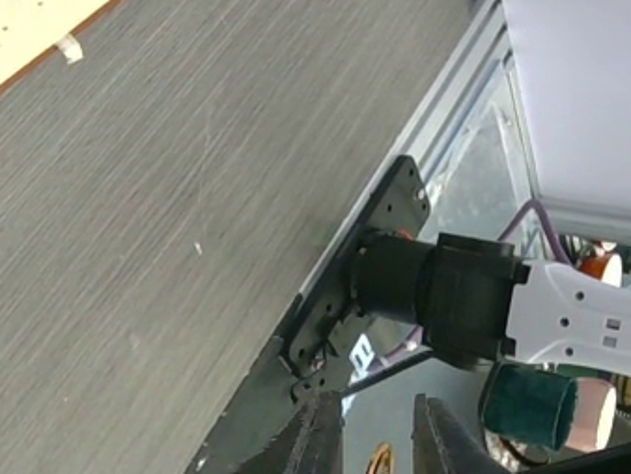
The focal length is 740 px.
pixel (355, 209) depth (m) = 0.562
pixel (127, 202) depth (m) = 0.388
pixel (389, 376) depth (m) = 0.617
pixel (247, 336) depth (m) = 0.480
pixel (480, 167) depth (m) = 0.720
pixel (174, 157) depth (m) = 0.410
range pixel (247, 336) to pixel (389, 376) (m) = 0.182
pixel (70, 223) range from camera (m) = 0.363
